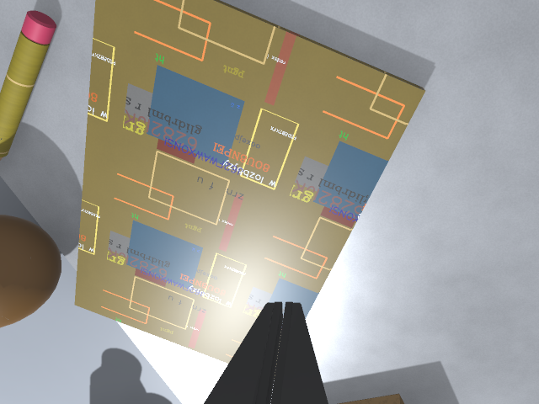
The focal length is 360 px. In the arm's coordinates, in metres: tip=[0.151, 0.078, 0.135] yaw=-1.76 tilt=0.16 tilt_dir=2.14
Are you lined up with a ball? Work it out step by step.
Ball: at (1, 270)
Spot straight below the gripper: (321, 180)
Offset right in the picture ≈ -0.166 m
Offset up in the picture ≈ -0.043 m
Picture right, in the arm's axes = (cos(yaw), sin(yaw)) = (cos(-1.76), sin(-1.76)) = (-0.188, -0.982)
Picture up, in the arm's axes = (-sin(yaw), cos(yaw)) = (0.982, -0.188)
Move = offset right × picture right + offset up × picture up = -0.166 × (-0.188, -0.982) + (-0.043) × (0.982, -0.188) = (-0.011, 0.171) m
Target = tip + move = (0.151, 0.078) + (-0.011, 0.171) = (0.140, 0.249) m
Distance to move = √((-0.011)² + 0.171²) = 0.171 m
Lined up (within 0.02 m)? 0.171 ≥ 0.02, so no
